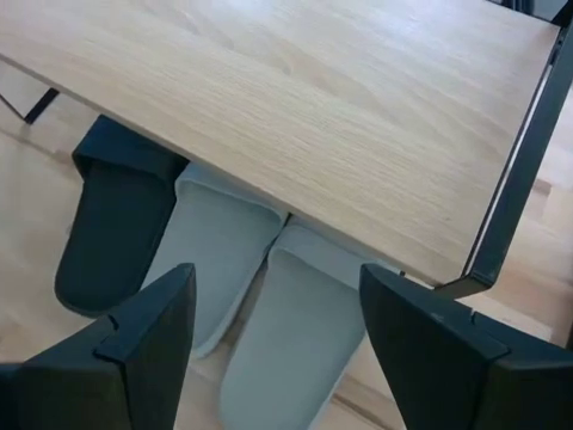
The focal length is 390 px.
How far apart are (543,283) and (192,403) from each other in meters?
0.318

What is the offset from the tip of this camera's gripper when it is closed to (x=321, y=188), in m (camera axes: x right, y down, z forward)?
(0.018, -0.033, 0.107)

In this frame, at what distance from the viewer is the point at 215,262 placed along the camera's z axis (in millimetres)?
317

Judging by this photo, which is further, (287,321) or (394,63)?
(287,321)

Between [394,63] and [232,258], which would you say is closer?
[394,63]

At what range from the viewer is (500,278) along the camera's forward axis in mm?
358

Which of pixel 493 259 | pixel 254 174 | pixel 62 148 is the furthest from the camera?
pixel 62 148

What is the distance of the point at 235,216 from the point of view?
32.6 cm

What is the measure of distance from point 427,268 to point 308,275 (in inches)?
4.75

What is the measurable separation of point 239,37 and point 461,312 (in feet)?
0.739

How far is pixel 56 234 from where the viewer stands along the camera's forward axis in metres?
0.348

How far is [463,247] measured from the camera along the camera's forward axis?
8.27 inches

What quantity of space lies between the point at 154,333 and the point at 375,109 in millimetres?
202

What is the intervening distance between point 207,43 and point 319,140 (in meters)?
0.100

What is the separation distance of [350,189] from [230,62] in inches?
4.34

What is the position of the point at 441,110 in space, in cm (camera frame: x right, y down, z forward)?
(9.0, -6.1, 23.6)

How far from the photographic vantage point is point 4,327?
1.040ft

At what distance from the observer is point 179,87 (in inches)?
9.27

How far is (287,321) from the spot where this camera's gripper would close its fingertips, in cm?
20.4

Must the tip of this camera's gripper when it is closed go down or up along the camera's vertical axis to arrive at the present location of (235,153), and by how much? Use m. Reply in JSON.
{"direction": "up", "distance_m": 0.054}

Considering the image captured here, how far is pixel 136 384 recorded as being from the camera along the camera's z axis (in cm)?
5.9

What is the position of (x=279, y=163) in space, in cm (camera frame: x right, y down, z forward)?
(-0.4, -2.9, 22.1)

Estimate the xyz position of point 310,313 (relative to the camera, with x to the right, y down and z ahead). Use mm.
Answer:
(18, 76, 304)

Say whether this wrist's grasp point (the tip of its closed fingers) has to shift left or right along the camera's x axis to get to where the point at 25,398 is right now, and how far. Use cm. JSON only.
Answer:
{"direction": "left", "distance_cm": 2.4}

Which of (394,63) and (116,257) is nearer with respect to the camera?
(394,63)

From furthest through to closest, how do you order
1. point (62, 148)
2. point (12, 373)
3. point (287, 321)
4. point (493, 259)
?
point (62, 148), point (287, 321), point (493, 259), point (12, 373)

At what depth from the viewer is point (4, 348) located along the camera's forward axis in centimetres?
31.1
